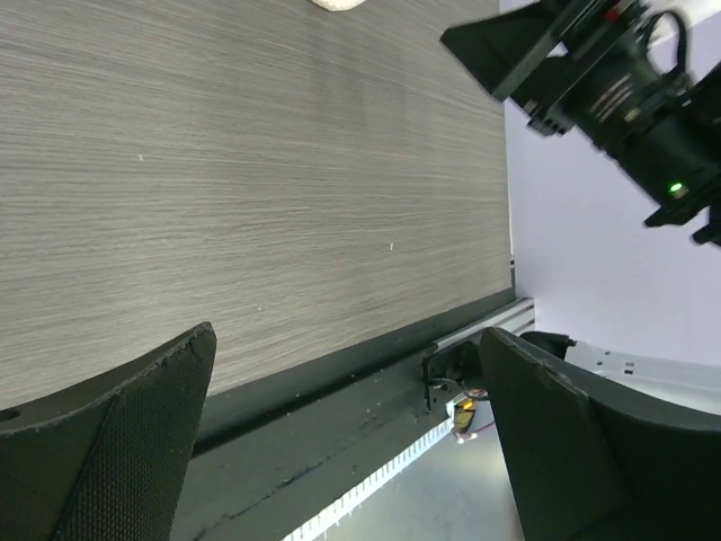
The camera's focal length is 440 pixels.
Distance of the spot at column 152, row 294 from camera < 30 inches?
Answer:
Yes.
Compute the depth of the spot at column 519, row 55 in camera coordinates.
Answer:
~11.8 inches.
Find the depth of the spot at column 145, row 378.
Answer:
~3.8 inches.
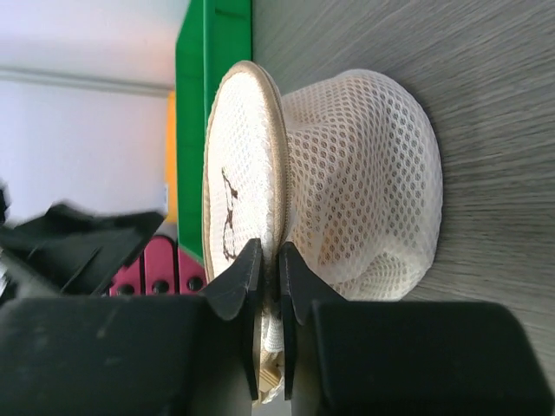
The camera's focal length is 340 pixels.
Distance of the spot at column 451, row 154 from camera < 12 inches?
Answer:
Yes.
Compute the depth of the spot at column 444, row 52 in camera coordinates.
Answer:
~6.9 inches.
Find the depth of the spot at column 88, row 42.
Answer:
~24.1 inches.
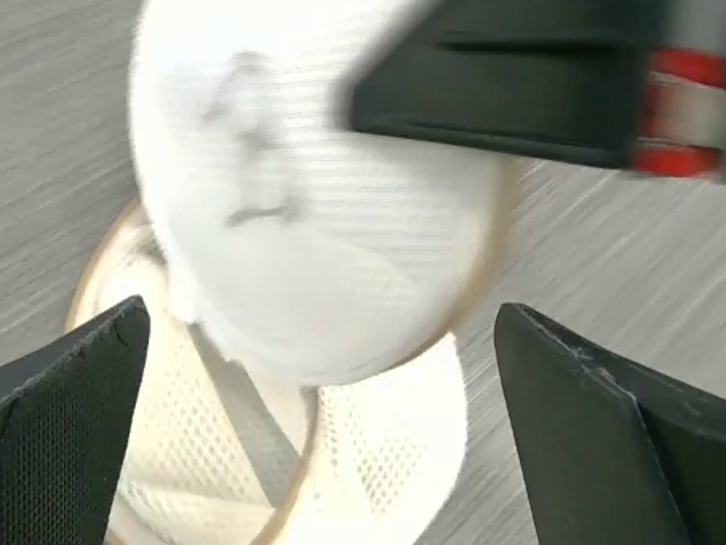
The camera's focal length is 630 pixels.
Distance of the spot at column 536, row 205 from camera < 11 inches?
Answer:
No.
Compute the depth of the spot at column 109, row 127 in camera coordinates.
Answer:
~13.5 inches.
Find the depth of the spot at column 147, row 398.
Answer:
~11.0 inches.
